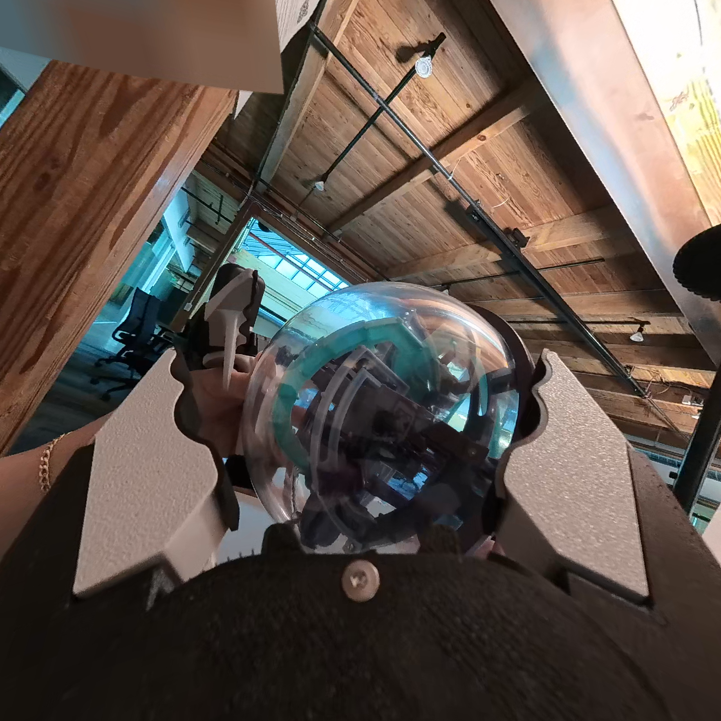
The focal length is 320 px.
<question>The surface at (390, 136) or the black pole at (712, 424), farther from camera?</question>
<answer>Farther: the surface at (390, 136)</answer>
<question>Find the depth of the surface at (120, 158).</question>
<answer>Depth: 49.8 cm.</answer>
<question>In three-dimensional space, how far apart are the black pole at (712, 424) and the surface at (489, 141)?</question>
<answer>The distance is about 274.5 cm.</answer>
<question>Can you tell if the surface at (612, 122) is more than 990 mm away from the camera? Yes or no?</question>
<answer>yes</answer>
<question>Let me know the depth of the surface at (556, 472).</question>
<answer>Roughly 7.1 cm.</answer>
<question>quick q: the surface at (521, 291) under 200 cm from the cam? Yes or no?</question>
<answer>no</answer>
